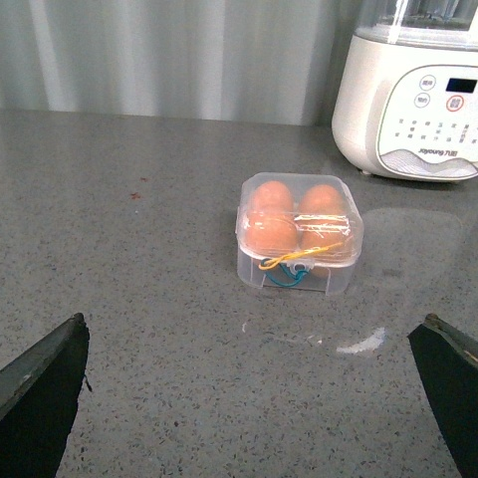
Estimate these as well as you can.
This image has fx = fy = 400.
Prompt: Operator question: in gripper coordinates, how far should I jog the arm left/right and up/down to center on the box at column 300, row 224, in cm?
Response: right 6.0 and down 7.5

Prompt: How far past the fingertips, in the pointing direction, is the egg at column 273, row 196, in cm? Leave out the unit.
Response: 24.4

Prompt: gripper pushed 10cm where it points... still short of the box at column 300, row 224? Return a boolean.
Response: True

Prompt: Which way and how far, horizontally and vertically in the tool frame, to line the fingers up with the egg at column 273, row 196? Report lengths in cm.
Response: right 4.3 and down 6.7

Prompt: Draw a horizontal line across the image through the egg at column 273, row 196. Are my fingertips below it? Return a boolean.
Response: True

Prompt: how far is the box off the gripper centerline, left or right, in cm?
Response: right 6.0

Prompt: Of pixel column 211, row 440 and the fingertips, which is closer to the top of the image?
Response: The fingertips

